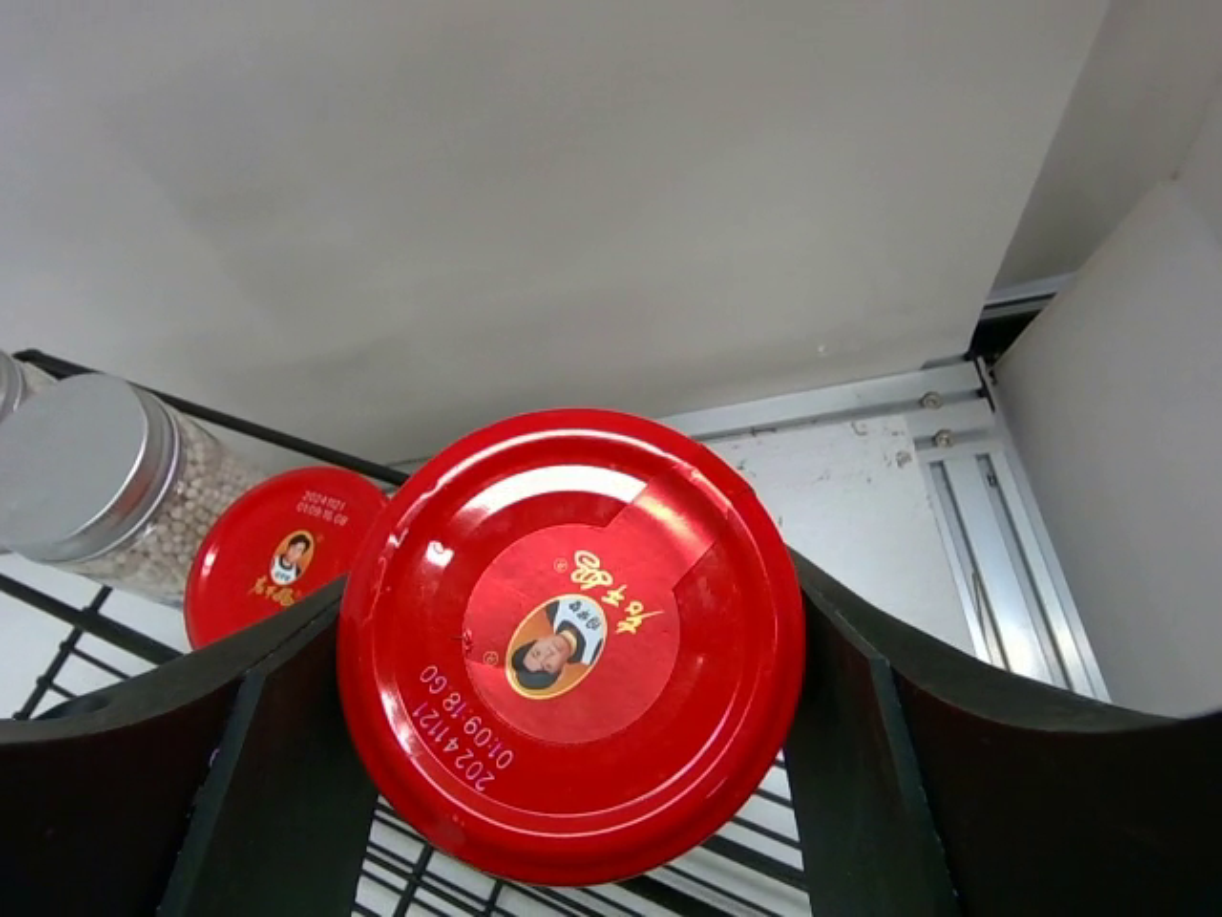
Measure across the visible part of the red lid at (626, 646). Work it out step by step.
Physical size ≈ 5.7 cm
Opposite edges: (340, 646), (802, 646)
Apparent size = 802 - 340 = 462 px
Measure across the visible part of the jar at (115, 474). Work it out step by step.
Physical size ≈ 5.5 cm
Opposite edges: (57, 566), (161, 404)
Apparent size = √((161 - 57)² + (566 - 404)²) = 193 px
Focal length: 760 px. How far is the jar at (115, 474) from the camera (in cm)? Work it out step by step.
Depth = focal length × physical size / apparent size = 760 × 5.5 / 193 = 21.7 cm
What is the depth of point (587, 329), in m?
0.458
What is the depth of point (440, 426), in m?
0.536
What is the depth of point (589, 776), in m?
0.095
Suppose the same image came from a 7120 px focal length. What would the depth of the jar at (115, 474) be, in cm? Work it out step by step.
Depth = focal length × physical size / apparent size = 7120 × 5.5 / 193 = 202.9 cm
